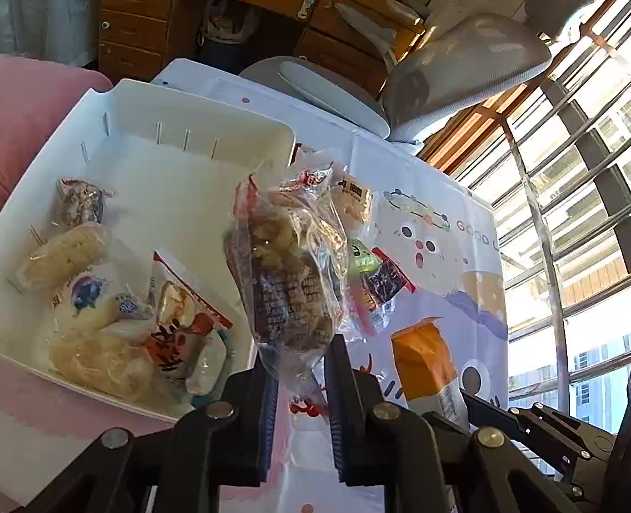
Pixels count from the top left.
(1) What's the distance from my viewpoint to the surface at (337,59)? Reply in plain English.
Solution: The scene depth at the surface at (337,59) is 1.039 metres.
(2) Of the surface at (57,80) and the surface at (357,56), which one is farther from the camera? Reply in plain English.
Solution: Of the surface at (357,56) and the surface at (57,80), the one sitting further away is the surface at (357,56).
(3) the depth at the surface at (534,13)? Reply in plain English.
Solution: The distance from the camera to the surface at (534,13) is 0.571 metres.
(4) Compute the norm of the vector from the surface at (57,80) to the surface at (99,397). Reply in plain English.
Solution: The actual distance between the surface at (57,80) and the surface at (99,397) is close to 0.699 metres.
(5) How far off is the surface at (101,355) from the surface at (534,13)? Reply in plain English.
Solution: Measured in 3D, the distance from the surface at (534,13) to the surface at (101,355) is 1.073 metres.
